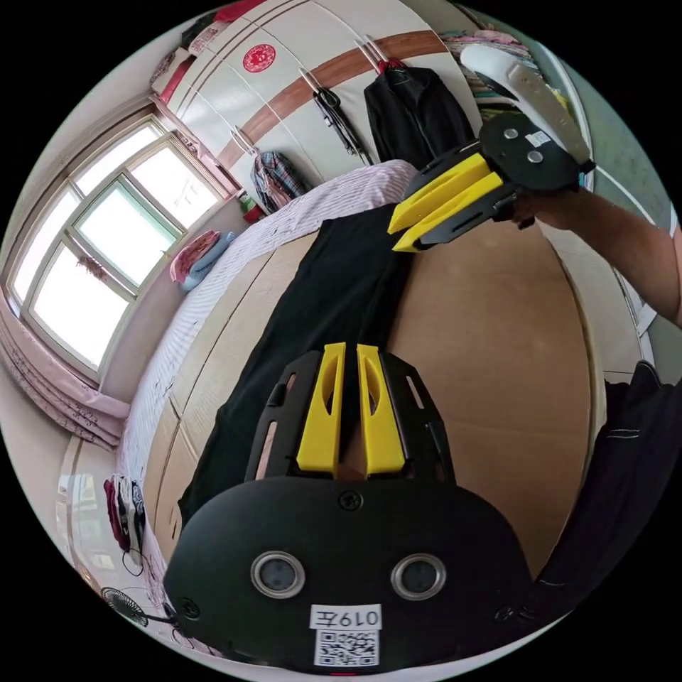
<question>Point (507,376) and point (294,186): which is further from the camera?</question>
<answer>Point (294,186) is more distant.</answer>
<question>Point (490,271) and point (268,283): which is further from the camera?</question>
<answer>Point (268,283) is more distant.</answer>
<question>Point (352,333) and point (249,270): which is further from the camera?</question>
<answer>Point (249,270) is more distant.</answer>
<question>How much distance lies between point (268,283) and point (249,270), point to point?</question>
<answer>It's about 32.7 centimeters.</answer>
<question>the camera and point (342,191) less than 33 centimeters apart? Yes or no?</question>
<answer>No</answer>
